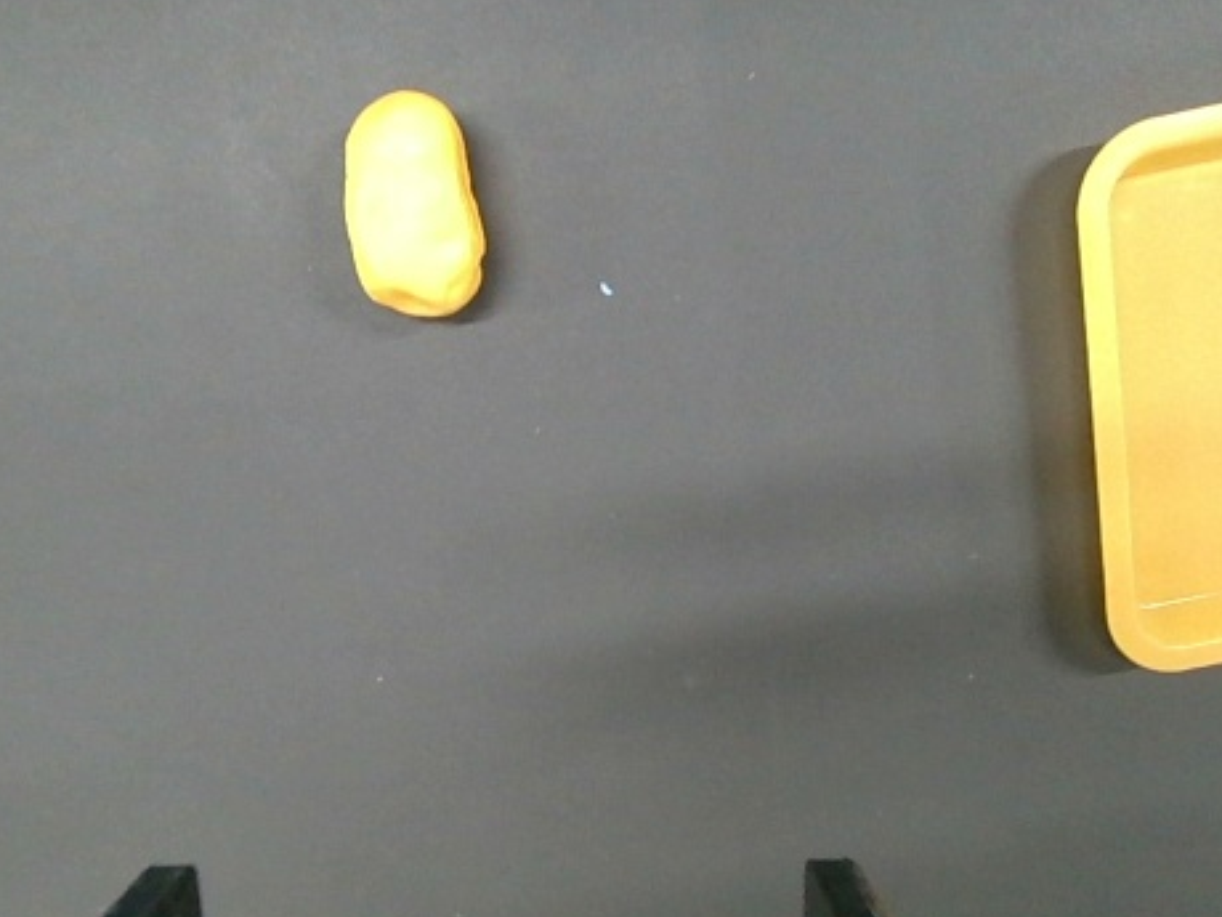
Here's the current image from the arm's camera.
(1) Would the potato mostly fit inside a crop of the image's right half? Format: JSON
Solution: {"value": "no"}
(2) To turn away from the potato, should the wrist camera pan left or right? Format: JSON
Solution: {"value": "right"}
